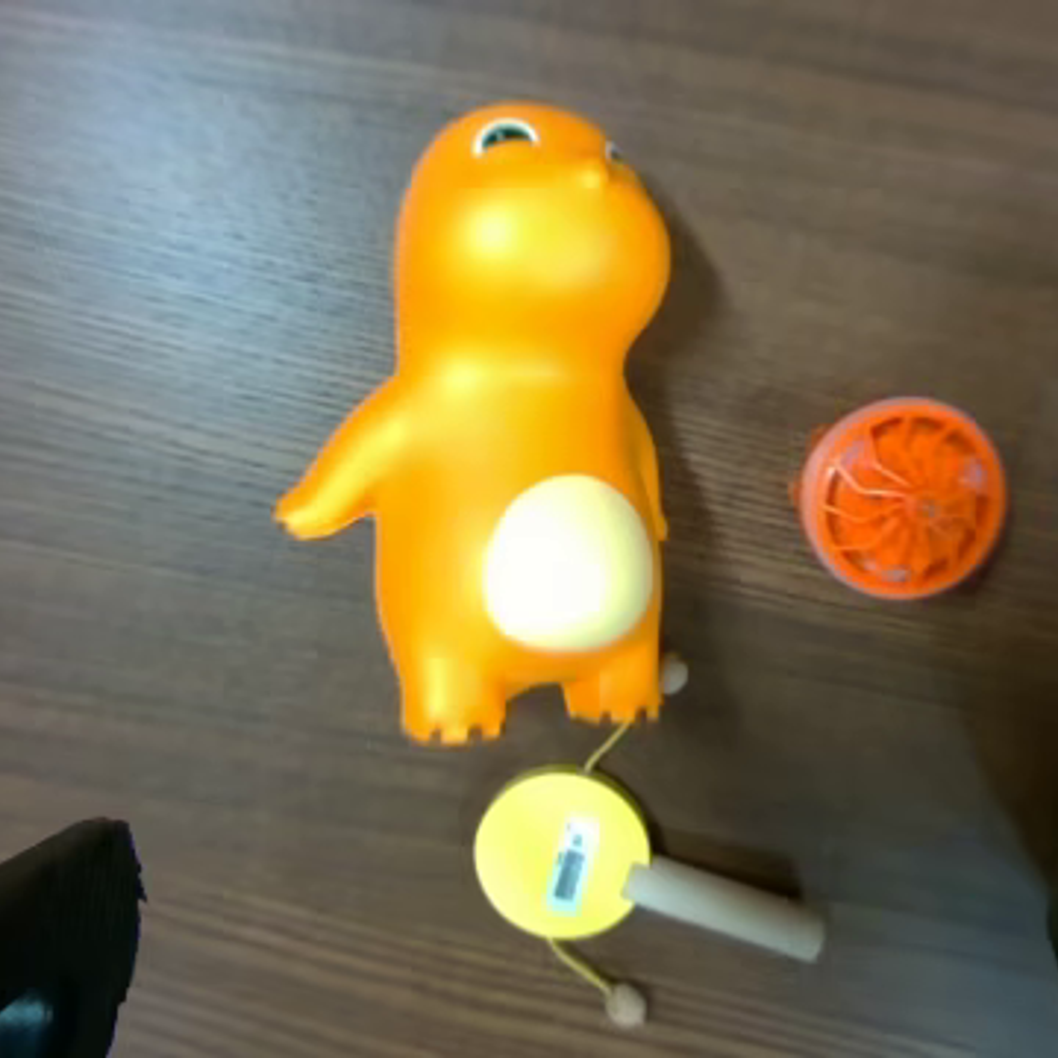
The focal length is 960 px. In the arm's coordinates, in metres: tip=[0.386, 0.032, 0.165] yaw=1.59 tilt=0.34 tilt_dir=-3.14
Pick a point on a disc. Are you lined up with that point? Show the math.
Disc: pixel (562, 841)
Where the gripper would land: (592, 628)
Error right in the image: about -0.007 m
Error up in the image: about -0.076 m
Image right, in the arm's axes = (cos(yaw), sin(yaw)) = (cos(1.59), sin(1.59)) = (-0.019, 1.000)
Image up, in the arm's axes = (-sin(yaw), cos(yaw)) = (-1.000, -0.019)
Move = error right * image right + error up * image up = -0.007 * (-0.019, 1.000) + (-0.076) * (-1.000, -0.019) = (0.076, -0.006) m
Goal = tip + move = (0.386, 0.032) + (0.076, -0.006) = (0.462, 0.026) m
Length of the move = sqrt(0.076^2 + (-0.006)^2) = 0.076 m
Lined up (within 0.02 m)? 0.076 >= 0.02, so no
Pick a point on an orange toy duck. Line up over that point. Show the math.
Orange toy duck: pixel (492, 454)
Where the gripper would land: (592, 628)
Error right in the image: about -0.022 m
Error up in the image: about 0.036 m
Image right, in the arm's axes = (cos(yaw), sin(yaw)) = (cos(1.59), sin(1.59)) = (-0.019, 1.000)
Image up, in the arm's axes = (-sin(yaw), cos(yaw)) = (-1.000, -0.019)
Move = error right * image right + error up * image up = -0.022 * (-0.019, 1.000) + 0.036 * (-1.000, -0.019) = (-0.036, -0.023) m
Goal = tip + move = (0.386, 0.032) + (-0.036, -0.023) = (0.350, 0.009) m
Length of the move = sqrt((-0.036)^2 + (-0.023)^2) = 0.043 m
Already lined up (within 0.02 m)? 0.043 >= 0.02, so no
